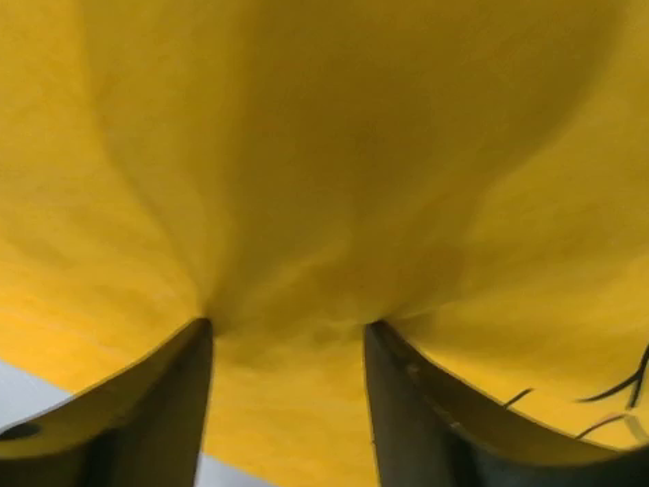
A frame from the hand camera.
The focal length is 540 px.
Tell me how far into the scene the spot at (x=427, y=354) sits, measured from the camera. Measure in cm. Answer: 14.4cm.
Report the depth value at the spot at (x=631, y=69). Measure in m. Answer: 0.080m.
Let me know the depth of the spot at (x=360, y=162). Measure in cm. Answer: 9.9cm.
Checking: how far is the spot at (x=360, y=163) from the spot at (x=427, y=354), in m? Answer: 0.066m.
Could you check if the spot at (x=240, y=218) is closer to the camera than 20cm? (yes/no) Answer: Yes.
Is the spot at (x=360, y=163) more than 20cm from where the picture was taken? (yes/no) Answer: No.
